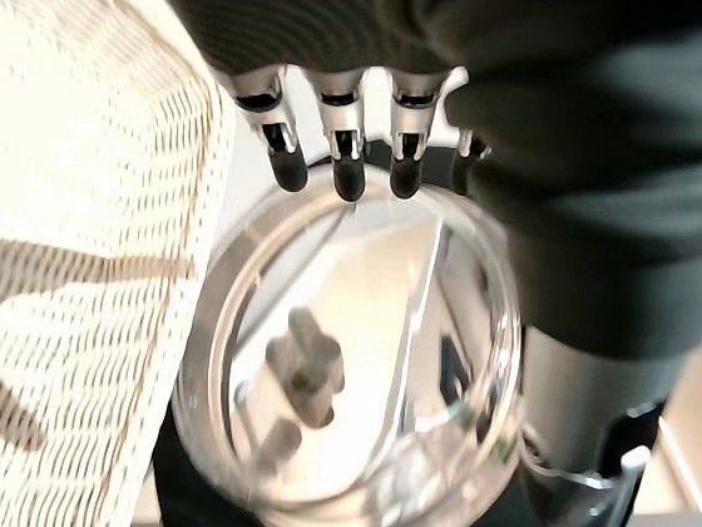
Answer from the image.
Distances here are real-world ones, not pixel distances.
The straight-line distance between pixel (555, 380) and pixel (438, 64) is 62 mm.
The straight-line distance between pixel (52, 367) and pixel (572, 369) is 247 mm.
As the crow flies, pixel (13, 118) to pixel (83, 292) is 99 mm.
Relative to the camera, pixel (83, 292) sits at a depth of 228 mm.
